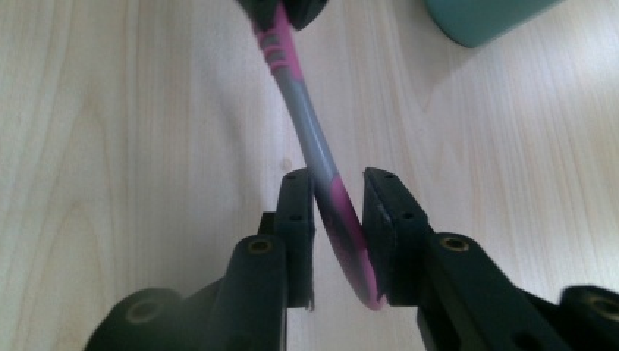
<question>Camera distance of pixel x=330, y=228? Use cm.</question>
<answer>approximately 8.9 centimetres</answer>
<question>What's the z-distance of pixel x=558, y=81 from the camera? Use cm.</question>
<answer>approximately 24.8 centimetres</answer>
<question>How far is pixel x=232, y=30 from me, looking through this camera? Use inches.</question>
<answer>approximately 6.0 inches</answer>
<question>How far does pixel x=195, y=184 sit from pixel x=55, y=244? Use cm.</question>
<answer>approximately 5.1 centimetres</answer>
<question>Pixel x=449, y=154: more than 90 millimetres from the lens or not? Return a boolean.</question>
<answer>true</answer>
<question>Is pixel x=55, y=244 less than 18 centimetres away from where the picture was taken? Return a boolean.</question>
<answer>true</answer>
